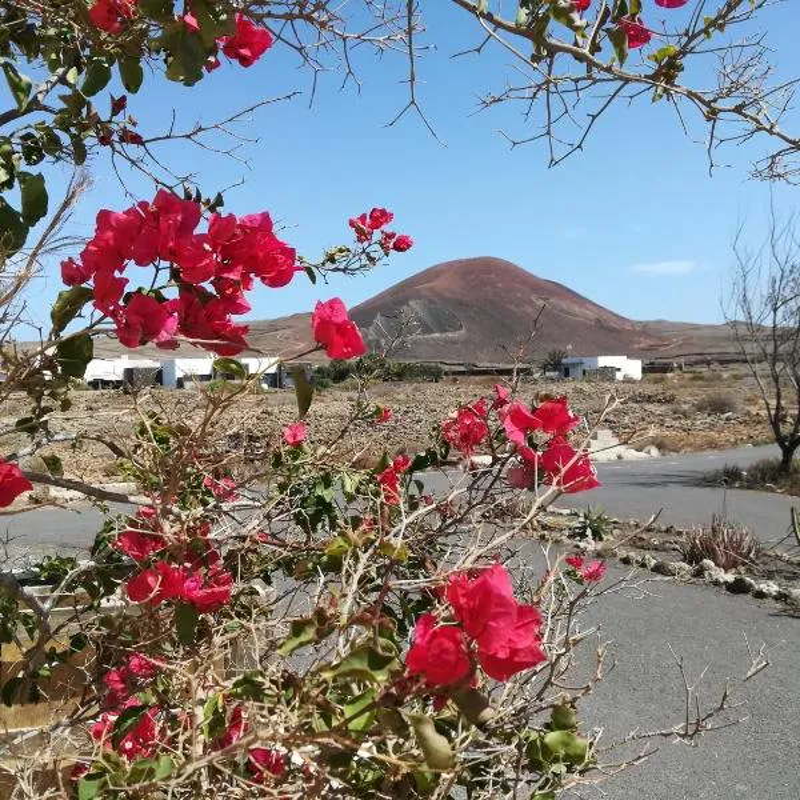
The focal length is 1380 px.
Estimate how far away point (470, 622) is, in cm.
78.0
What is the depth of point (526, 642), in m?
0.771
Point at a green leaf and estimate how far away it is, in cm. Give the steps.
Pixel: (364, 666)
Opposite edges: (322, 672), (398, 662)
Apparent size = sqrt((398 - 322)**2 + (672 - 662)**2) = 77 px
Real size ~ 4.4 cm
Depth = focal length * real size / apparent size = 1380 * 4.4 / 77 = 78.9 cm
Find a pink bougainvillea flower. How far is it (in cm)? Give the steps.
Pixel: (496, 622)
Opposite edges: (463, 574), (526, 668)
Apparent size = sqrt((526 - 463)**2 + (668 - 574)**2) = 113 px
Real size ~ 6.3 cm
Depth = focal length * real size / apparent size = 1380 * 6.3 / 113 = 76.9 cm
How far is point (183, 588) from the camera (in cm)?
100.7
